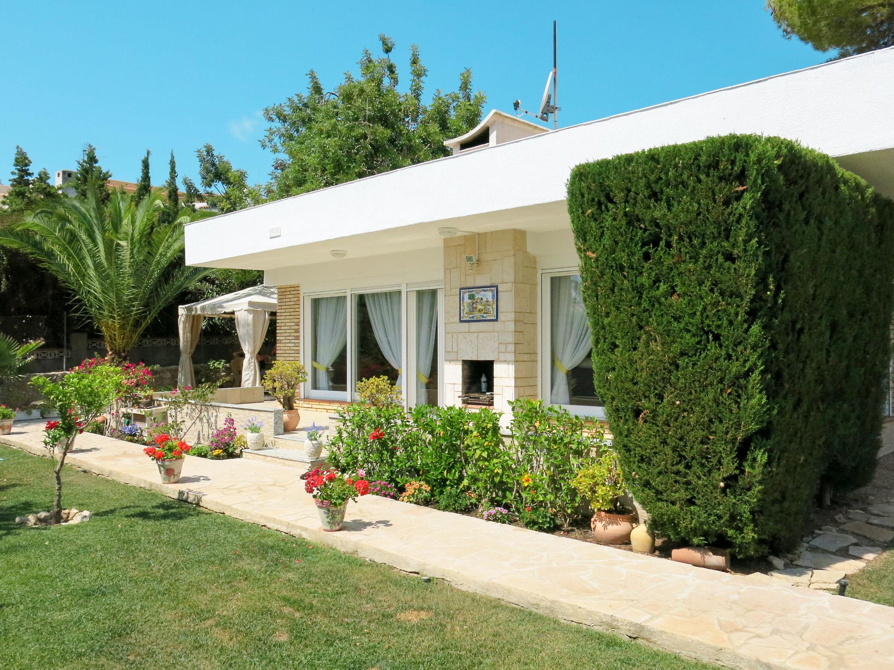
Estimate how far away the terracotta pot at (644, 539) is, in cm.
600.0
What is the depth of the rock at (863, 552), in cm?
608.6
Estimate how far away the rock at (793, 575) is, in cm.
538.3
